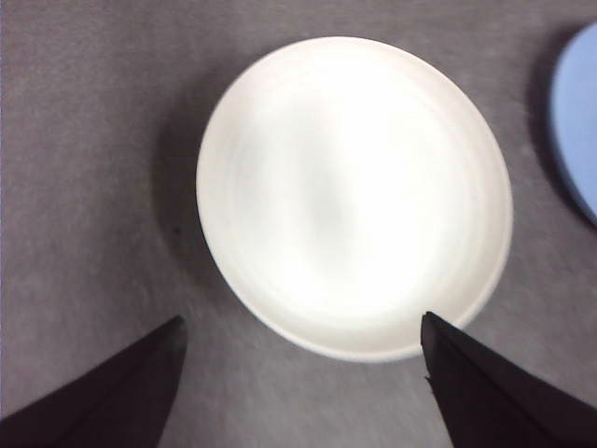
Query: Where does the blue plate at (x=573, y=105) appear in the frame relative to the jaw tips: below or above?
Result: The blue plate at (x=573, y=105) appears above the jaw tips in the frame.
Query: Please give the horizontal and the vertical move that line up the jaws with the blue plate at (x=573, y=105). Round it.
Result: It needs 21 centimeters right and 4 centimeters up.
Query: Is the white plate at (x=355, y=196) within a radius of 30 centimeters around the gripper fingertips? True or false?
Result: true
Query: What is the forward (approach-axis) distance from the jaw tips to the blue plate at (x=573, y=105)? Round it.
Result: It's 24 centimeters.
